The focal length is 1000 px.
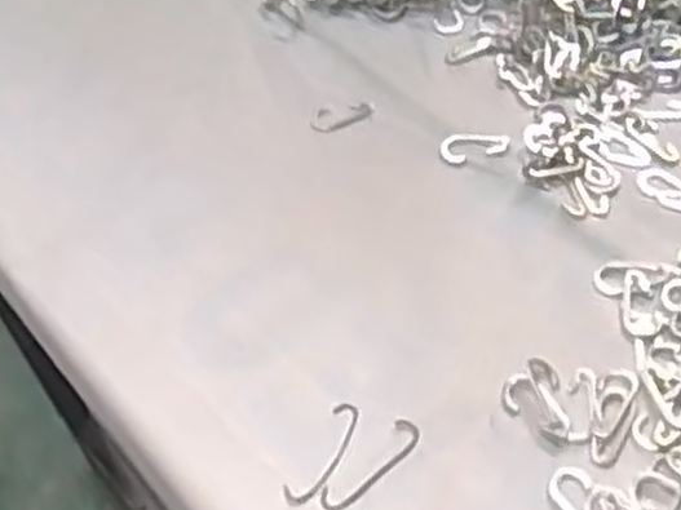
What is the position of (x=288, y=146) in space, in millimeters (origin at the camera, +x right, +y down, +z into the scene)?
(-30, -64, 587)

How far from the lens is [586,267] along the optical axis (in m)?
0.498

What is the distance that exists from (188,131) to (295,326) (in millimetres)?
176

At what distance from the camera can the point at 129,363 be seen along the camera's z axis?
49.0cm

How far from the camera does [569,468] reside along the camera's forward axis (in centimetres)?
43.1

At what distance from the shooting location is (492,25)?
617 mm

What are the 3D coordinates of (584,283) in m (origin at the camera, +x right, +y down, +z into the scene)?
(0.120, 0.014, 0.492)

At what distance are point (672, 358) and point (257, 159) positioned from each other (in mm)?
259

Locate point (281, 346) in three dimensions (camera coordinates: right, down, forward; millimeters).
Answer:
(-29, 45, 493)

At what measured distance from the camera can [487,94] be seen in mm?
580

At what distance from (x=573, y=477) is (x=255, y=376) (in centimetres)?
15.3

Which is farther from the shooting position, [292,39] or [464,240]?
[292,39]

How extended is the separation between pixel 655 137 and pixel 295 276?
0.699ft

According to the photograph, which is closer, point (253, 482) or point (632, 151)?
point (253, 482)

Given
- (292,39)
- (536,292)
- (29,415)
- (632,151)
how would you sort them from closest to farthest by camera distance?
1. (536,292)
2. (632,151)
3. (292,39)
4. (29,415)

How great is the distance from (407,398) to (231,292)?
11.5 centimetres

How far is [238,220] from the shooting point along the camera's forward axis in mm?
562

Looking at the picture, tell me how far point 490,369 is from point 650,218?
0.399 ft

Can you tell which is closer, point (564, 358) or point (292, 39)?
point (564, 358)

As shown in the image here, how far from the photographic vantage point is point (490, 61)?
597 millimetres

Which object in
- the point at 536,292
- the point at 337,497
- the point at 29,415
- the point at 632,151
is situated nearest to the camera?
the point at 337,497

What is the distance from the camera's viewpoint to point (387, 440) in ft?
1.490

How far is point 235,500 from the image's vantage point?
17.27 inches
